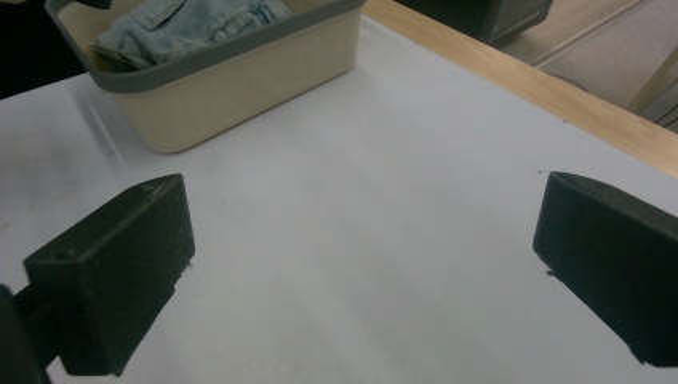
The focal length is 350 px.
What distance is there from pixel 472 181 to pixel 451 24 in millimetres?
1408

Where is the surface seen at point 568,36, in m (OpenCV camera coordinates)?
(1.235, -0.836, 1.852)

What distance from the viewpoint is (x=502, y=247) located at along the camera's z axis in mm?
261

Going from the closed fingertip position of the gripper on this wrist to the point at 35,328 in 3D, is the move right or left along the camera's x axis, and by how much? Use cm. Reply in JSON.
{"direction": "left", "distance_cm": 5.5}

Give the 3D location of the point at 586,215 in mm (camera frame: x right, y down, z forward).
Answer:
(54, 5, 75)

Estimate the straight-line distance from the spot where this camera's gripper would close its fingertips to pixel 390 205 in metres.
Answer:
0.18

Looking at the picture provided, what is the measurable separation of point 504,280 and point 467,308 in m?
0.04

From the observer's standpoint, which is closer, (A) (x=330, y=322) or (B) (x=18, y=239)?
(A) (x=330, y=322)

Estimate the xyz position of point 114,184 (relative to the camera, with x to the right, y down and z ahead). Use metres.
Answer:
(-0.194, -0.006, 0.300)

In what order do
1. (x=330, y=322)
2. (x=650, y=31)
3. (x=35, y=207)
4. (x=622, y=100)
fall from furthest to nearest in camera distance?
(x=650, y=31) → (x=622, y=100) → (x=35, y=207) → (x=330, y=322)

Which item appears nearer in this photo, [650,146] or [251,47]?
[251,47]

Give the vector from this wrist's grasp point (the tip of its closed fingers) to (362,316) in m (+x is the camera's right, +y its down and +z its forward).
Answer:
(0.007, 0.076, 0.117)

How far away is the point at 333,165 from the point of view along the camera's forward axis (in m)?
0.31

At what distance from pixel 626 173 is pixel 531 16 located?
1808 millimetres

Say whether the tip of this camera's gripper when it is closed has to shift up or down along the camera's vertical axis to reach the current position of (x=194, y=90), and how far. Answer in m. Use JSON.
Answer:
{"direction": "up", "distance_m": 0.090}

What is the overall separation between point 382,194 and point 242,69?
0.16 m

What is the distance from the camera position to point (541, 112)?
14.13 inches

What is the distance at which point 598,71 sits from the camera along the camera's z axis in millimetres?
1636

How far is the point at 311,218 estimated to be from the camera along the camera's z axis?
279 millimetres

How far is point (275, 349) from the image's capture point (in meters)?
0.22

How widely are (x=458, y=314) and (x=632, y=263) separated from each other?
17.8 centimetres

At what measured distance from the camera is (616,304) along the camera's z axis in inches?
2.73

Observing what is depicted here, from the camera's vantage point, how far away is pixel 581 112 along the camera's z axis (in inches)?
15.43

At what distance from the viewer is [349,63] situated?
0.39m

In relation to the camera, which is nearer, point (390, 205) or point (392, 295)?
point (392, 295)

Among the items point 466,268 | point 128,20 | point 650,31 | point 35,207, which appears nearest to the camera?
point 466,268

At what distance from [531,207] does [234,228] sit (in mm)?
241
